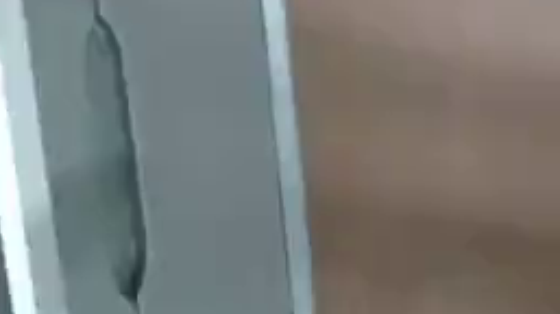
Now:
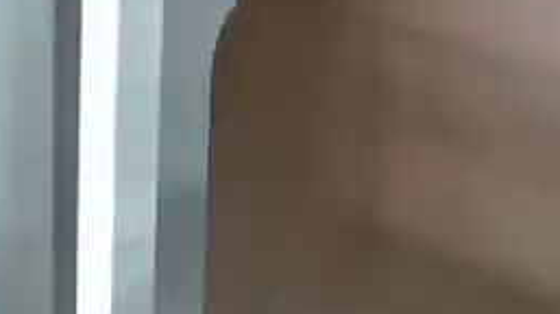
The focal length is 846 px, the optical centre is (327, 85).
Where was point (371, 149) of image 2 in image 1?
[510, 118]
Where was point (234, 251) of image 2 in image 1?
[380, 234]
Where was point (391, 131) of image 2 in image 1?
[528, 99]
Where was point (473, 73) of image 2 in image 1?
out of view
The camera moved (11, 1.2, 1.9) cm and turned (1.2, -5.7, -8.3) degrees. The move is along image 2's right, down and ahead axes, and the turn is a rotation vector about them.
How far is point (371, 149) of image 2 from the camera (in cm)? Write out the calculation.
Match in image 1: (510, 118)
Lens distortion: small
Corrected for the turn = (510, 118) rotated by (-1.2, 5.7, 8.3) degrees = (592, 170)
Parallax in x = 592 - 371 = 221 px
Pixels from centre = 592 - 327 = 265 px
Depth = (focal length * move right - pixels from centre * move ahead) / parallax = (846 * 11 - 265 * 1.9) / 221 = (9306 - 503.5) / 221 = 8802.5 / 221 = 39.8 cm
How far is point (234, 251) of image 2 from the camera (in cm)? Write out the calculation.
Match in image 1: (380, 234)
Lens distortion: small
Corrected for the turn = (380, 234) rotated by (-1.2, 5.7, 8.3) degrees = (442, 266)
Parallax in x = 442 - 234 = 208 px
Pixels from centre = 442 - 327 = 115 px
Depth = (focal length * move right - pixels from centre * move ahead) / parallax = (846 * 11 - 115 * 1.9) / 208 = (9306 - 218.5) / 208 = 9087.5 / 208 = 43.7 cm
